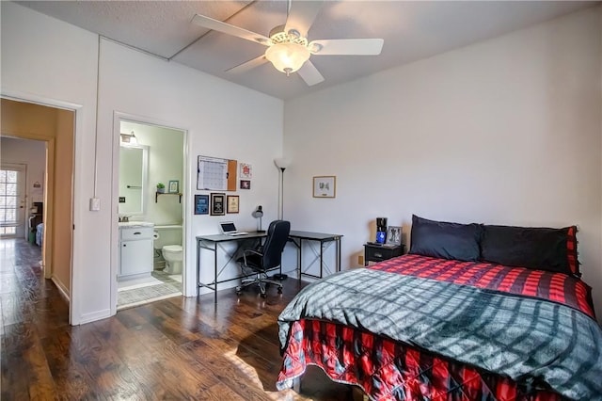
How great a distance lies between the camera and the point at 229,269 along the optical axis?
426 centimetres

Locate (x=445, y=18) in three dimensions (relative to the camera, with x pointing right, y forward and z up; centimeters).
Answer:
(130, 268, 164)

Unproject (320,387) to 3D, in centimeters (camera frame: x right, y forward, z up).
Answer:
(13, 197, -123)

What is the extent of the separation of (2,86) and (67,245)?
6.43ft

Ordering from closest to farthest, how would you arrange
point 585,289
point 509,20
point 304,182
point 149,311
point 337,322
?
point 337,322, point 585,289, point 509,20, point 149,311, point 304,182

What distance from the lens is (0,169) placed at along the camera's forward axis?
7875 millimetres

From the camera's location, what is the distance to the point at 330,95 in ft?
14.4

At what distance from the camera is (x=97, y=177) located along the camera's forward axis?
3039 mm

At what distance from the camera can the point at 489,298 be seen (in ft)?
5.67

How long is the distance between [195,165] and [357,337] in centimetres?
304

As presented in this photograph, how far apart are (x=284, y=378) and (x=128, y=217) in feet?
13.9

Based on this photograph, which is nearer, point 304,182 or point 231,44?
point 231,44

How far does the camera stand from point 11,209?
8414 millimetres

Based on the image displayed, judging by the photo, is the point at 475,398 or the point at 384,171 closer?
the point at 475,398

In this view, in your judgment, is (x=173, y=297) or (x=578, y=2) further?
(x=173, y=297)

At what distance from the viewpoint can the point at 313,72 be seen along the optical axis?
269 cm

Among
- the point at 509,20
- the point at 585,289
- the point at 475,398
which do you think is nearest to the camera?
the point at 475,398

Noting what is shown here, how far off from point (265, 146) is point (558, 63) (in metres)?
3.59

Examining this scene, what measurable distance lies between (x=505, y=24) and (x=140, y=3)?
3.27 m

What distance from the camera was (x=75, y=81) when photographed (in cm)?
289

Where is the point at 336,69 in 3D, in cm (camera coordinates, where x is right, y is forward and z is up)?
(44, 376, 165)

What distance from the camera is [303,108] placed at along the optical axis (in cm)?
476

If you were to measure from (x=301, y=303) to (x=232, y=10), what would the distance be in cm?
246
